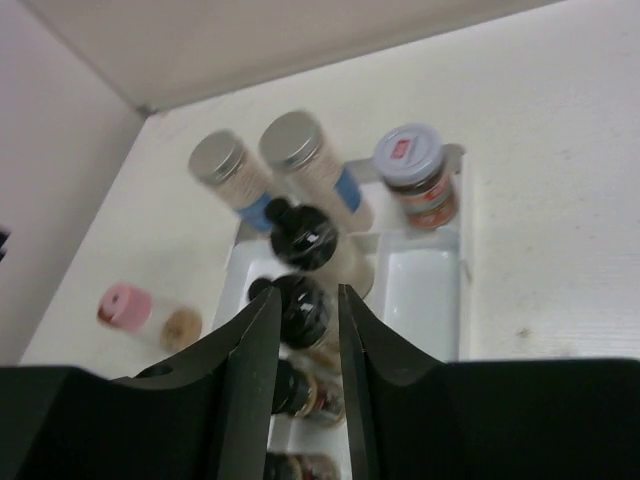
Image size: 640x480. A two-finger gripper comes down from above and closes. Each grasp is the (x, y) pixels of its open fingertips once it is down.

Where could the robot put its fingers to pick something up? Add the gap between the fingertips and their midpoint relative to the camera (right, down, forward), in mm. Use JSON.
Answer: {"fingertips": [[119, 342], [151, 284]], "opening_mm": 71, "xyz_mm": [-208, 77, 438]}

